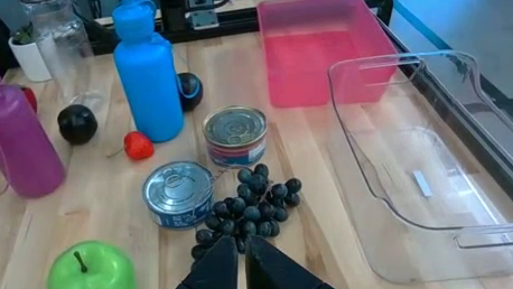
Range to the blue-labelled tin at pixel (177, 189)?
16.9 inches
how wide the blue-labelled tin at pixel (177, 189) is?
3.1 inches
